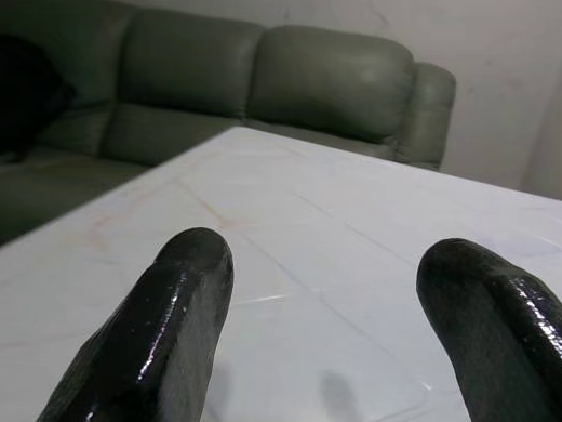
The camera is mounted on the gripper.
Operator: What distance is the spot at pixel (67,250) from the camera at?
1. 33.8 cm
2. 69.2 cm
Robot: 1
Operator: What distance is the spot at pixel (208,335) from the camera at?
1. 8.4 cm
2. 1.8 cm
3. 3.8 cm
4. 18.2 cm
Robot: 1
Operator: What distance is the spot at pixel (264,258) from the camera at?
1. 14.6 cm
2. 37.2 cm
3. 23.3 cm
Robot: 2
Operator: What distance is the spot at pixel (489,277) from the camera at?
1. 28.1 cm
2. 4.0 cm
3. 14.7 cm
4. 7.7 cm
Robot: 4
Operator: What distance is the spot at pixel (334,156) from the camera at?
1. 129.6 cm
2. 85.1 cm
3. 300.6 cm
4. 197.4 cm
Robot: 2
